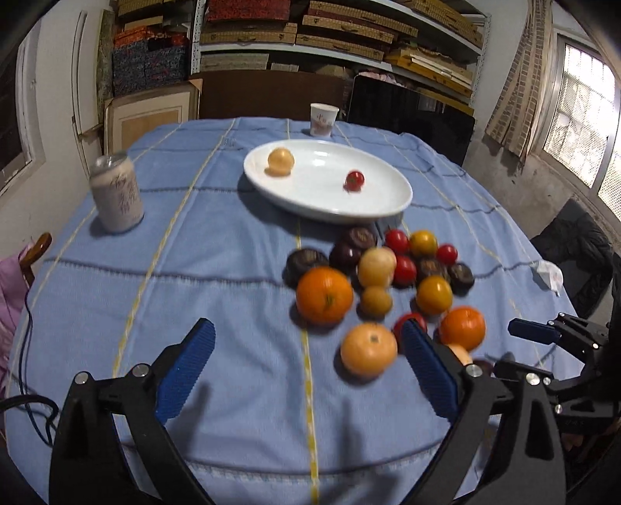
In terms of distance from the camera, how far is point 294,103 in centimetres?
117.2

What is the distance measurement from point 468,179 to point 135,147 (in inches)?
33.14

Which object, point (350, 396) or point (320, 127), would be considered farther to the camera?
point (320, 127)

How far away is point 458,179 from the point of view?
0.52m

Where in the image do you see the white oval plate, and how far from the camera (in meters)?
[380,202], 0.340 meters

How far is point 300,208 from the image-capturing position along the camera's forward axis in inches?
10.16

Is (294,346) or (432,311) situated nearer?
(294,346)

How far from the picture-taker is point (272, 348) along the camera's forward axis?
17.4 cm

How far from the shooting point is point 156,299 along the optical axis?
18.5 centimetres

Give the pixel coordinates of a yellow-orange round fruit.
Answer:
(281, 161)

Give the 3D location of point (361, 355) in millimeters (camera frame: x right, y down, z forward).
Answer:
(38, 69, 152)

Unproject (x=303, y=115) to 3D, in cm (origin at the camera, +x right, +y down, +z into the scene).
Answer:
(-1.7, -82.1, 122.5)

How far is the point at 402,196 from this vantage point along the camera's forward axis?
1.078 ft

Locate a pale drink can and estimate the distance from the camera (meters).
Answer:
(116,192), 0.200 meters

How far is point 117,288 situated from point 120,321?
0.134 ft

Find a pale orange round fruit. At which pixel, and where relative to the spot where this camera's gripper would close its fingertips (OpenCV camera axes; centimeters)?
(368, 350), offset (4.4, 3.1, 2.3)

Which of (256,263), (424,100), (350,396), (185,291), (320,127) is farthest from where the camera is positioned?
(424,100)

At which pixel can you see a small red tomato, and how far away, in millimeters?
(354, 180), 339 millimeters

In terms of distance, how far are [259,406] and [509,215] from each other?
1.955 ft

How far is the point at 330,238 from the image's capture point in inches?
10.94

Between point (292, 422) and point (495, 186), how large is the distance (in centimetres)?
188.1

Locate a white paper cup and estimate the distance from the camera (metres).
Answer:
(324, 119), 0.515 metres

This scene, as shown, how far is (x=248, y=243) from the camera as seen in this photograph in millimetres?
252
